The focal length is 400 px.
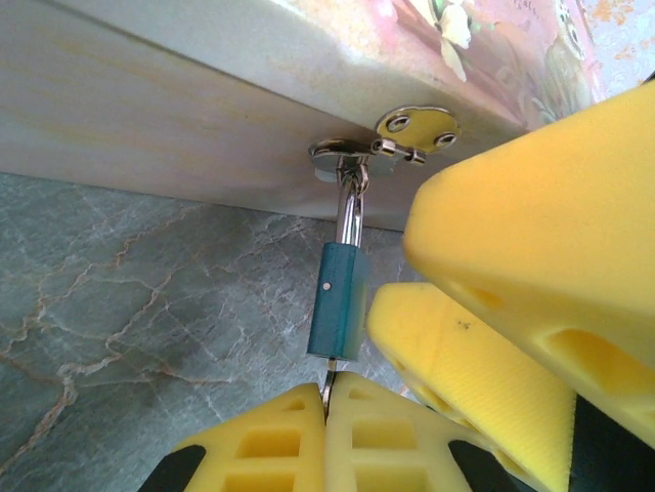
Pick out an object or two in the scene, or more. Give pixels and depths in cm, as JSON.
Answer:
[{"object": "small metal hasp", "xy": [415, 125], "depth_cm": 8.7}, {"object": "key", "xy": [328, 376], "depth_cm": 8.9}]

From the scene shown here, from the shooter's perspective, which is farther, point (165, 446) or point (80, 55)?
point (165, 446)

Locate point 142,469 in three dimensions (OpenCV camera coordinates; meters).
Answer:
(-0.048, 0.059, 0.106)

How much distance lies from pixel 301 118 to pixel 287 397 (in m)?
0.058

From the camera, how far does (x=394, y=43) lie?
71 millimetres

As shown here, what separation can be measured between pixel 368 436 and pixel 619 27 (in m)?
0.714

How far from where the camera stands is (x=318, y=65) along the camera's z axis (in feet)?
0.222

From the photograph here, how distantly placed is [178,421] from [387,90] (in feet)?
0.337

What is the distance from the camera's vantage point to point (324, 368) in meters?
0.150

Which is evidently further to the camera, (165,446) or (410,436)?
(165,446)

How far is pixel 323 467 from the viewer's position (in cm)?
5.9

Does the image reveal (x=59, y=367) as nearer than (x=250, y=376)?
Yes

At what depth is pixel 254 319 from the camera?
13.6 cm

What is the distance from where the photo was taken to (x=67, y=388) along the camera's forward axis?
9.9cm

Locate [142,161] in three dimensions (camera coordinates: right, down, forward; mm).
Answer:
(-45, -21, 100)

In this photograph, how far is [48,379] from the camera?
0.319 feet

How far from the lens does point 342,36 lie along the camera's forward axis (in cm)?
6.3

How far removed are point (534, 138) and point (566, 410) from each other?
0.224 feet
